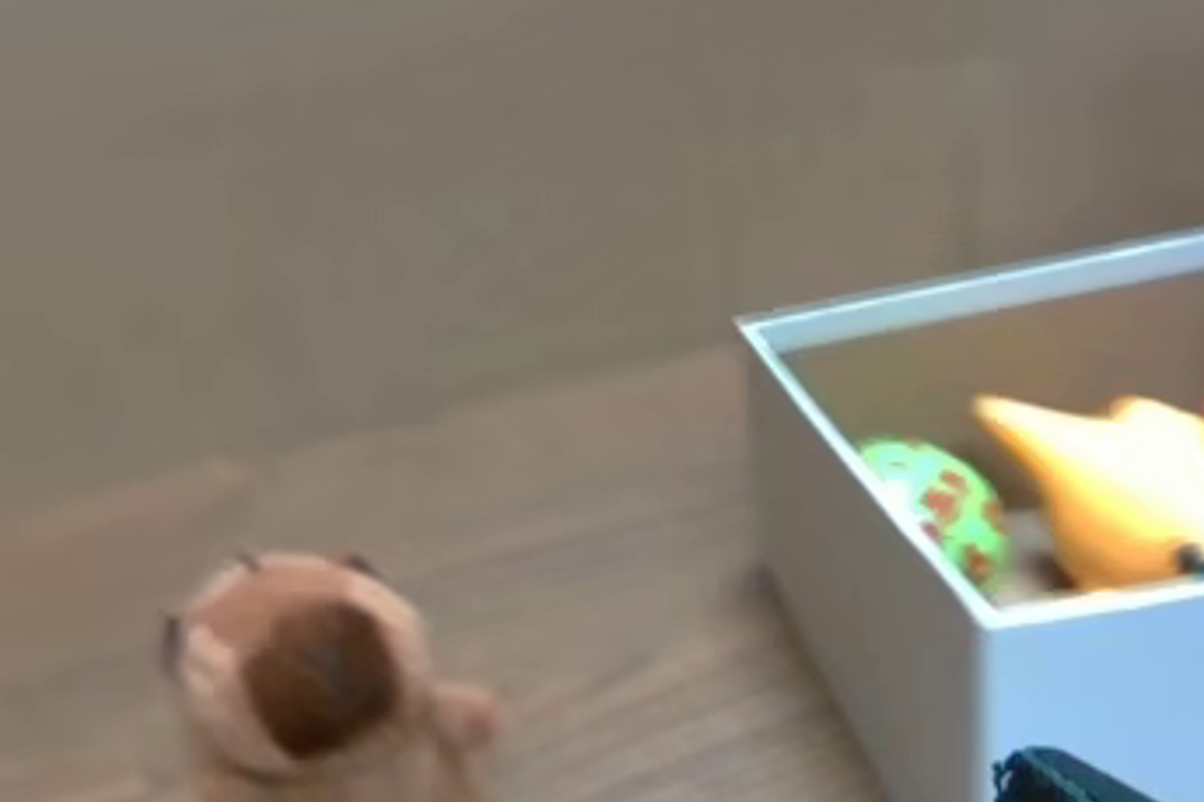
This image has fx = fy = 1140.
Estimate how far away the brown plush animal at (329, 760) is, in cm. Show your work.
Real size ≈ 8.3 cm
Endpoints: (194, 781), (491, 736)
Apparent size = √((491 - 194)² + (781 - 736)²) = 300 px
Depth = focal length · real size / apparent size = 1140 · 8.3 / 300 = 31.5 cm
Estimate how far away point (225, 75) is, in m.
0.553
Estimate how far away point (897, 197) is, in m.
0.634
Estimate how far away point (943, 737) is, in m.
0.279
